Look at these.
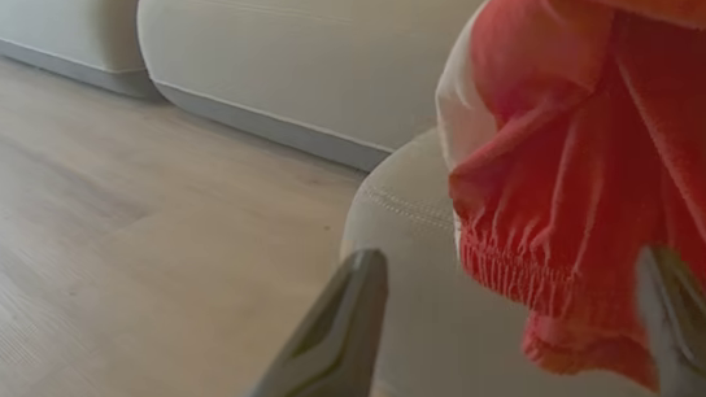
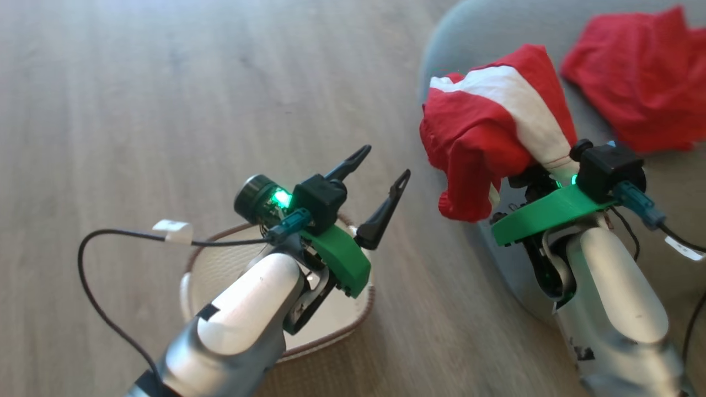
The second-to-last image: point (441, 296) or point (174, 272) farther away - point (174, 272)
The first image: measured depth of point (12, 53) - 235.1 cm
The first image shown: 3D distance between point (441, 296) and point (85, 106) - 163.7 cm
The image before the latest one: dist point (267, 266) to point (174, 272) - 15.2 cm
